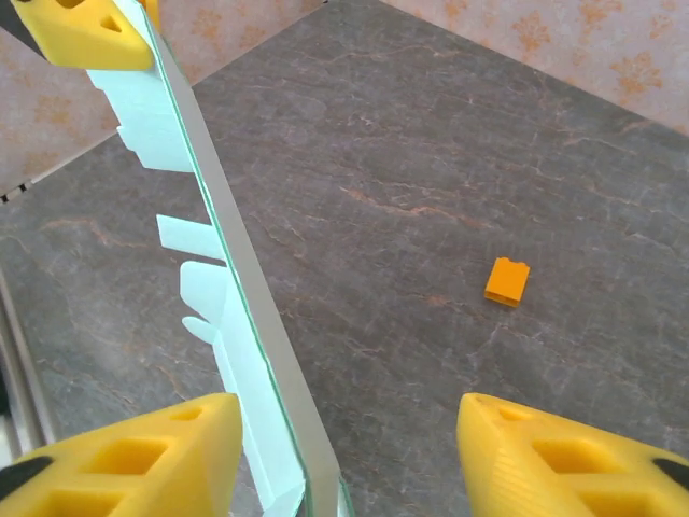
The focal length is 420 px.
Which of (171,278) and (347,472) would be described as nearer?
(347,472)

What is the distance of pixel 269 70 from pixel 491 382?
56.7cm

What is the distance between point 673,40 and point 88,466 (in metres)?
0.579

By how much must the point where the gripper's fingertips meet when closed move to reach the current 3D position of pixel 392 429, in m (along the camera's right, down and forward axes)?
(0.037, 0.114, 0.265)

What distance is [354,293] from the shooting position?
1.424 ft

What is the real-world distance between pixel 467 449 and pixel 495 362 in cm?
30.9

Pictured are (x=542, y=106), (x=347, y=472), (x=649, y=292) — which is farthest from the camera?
(x=542, y=106)

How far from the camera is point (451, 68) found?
0.596m

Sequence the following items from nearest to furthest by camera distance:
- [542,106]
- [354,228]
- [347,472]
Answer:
1. [347,472]
2. [354,228]
3. [542,106]

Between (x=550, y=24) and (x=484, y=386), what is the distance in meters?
0.451

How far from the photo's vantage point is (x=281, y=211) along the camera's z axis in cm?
50.9

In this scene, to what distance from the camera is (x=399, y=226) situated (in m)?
0.468

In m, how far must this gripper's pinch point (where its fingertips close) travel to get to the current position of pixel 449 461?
0.290

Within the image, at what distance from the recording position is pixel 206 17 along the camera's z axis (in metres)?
0.710

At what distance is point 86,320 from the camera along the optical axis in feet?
1.552

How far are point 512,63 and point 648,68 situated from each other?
16.8 cm

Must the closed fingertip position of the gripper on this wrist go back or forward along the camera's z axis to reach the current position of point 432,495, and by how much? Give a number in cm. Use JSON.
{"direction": "forward", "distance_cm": 23.4}

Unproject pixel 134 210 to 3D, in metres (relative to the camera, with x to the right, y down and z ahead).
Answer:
(-0.284, -0.059, 0.554)

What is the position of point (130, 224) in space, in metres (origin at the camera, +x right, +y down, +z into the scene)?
(-0.282, -0.039, 0.542)

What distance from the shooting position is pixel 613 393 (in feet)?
1.128

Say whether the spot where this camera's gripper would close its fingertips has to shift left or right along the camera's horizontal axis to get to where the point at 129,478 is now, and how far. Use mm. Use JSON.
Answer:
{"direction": "left", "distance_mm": 32}

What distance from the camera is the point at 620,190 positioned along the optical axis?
0.444 meters

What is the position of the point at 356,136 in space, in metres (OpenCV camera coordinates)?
(0.011, -0.157, 0.555)

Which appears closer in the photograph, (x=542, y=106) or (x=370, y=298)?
(x=370, y=298)

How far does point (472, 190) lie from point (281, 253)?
0.228 metres

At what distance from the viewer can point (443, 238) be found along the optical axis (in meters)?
0.451

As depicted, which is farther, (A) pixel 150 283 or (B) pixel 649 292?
(A) pixel 150 283
